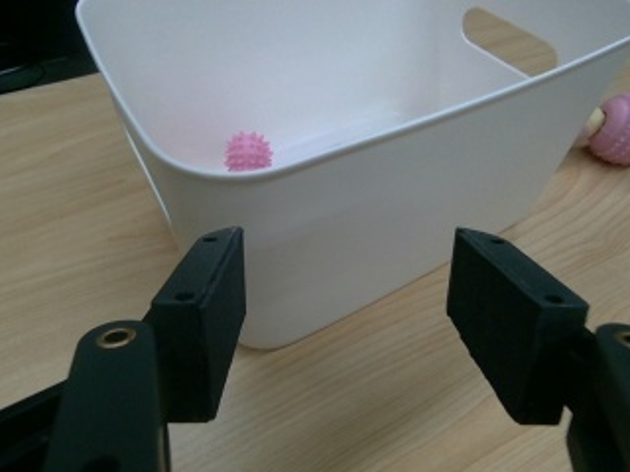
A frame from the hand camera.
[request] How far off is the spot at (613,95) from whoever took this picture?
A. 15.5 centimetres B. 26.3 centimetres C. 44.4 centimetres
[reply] C. 44.4 centimetres
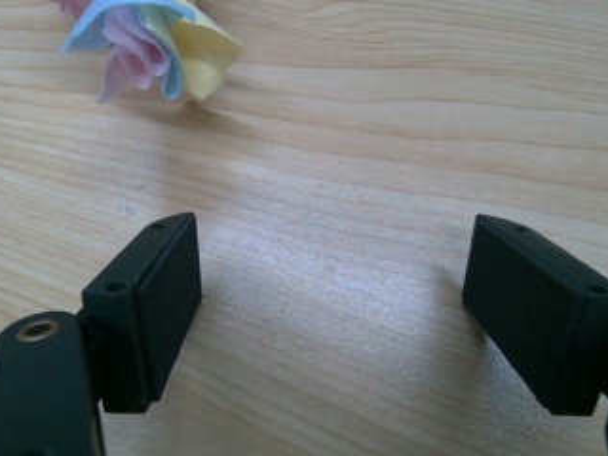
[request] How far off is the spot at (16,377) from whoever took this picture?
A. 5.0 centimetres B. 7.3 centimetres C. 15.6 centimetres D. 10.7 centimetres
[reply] A. 5.0 centimetres
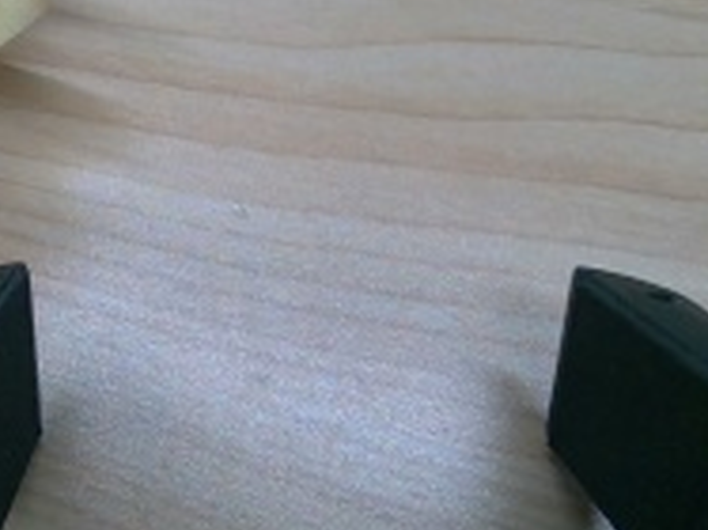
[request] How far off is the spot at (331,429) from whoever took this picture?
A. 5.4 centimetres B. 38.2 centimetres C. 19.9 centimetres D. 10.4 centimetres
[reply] D. 10.4 centimetres
